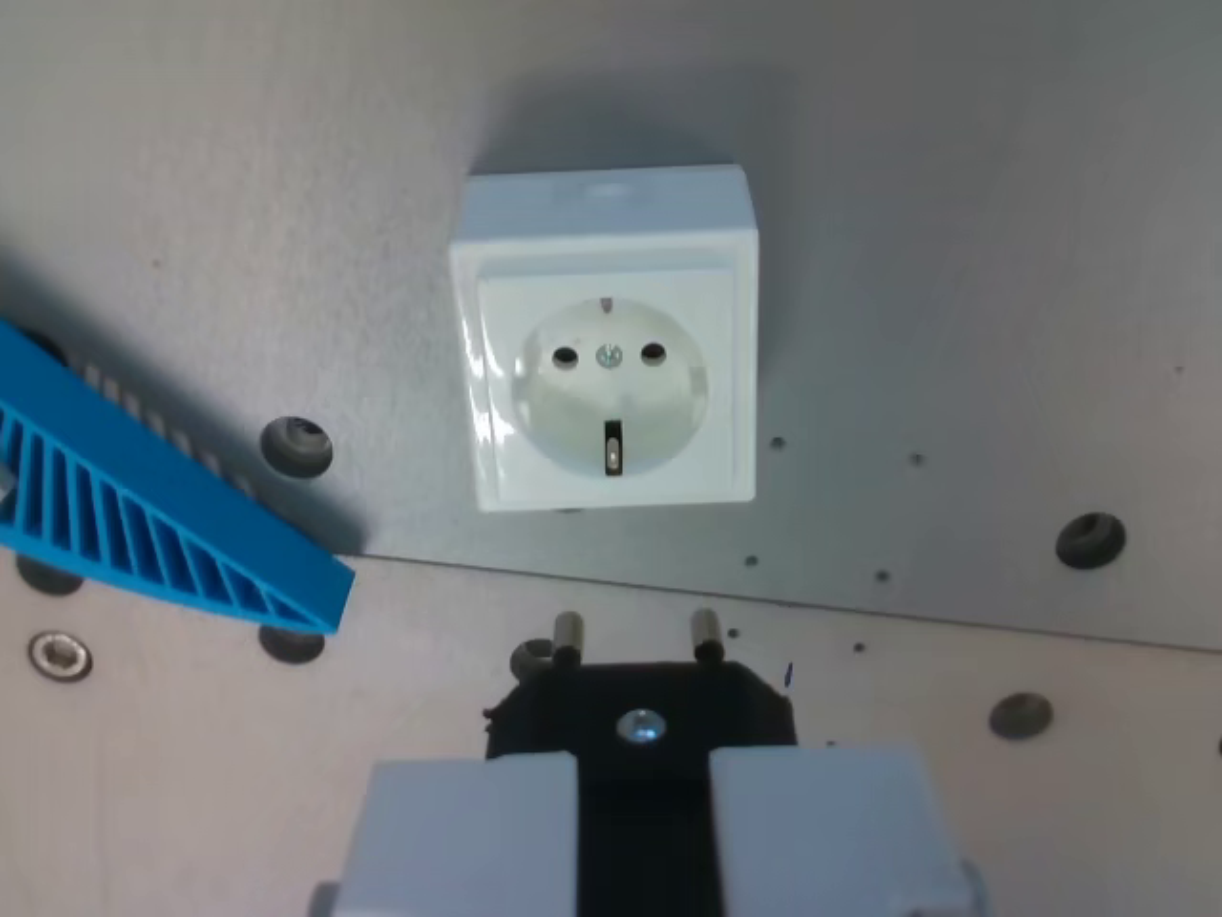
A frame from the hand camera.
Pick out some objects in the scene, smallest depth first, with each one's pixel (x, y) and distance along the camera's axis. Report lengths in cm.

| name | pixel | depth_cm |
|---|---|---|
| white power socket | [608, 318] | 22.7 |
| blue plastic rack | [90, 491] | 26.9 |

